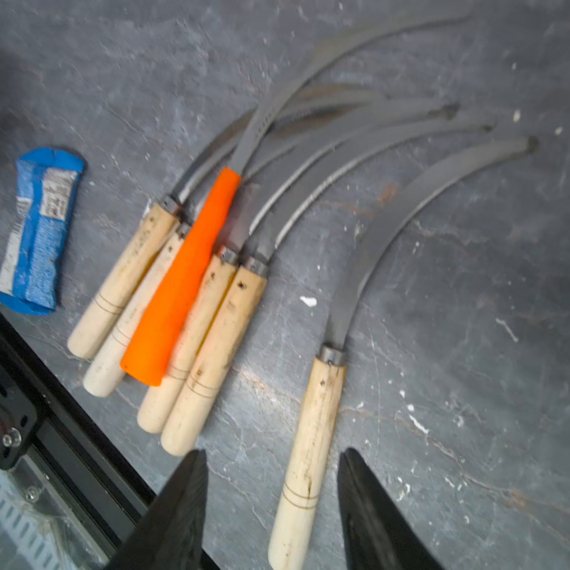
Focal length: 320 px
Given that the orange-handled sickle @ 146,357 won't move, must the wood-handled sickle @ 295,515 go left or right to reach it?
Answer:
left
With the wood-handled sickle @ 295,515 as the fixed target, is the orange-handled sickle @ 146,357 moved down or up in the image?
Answer:
down
Determine whether a 4 inches forward translation of the gripper moves the fingertips beyond the point level with the wood-handled sickle @ 295,515. Write 1 for yes and 0 for no.
Answer:
1
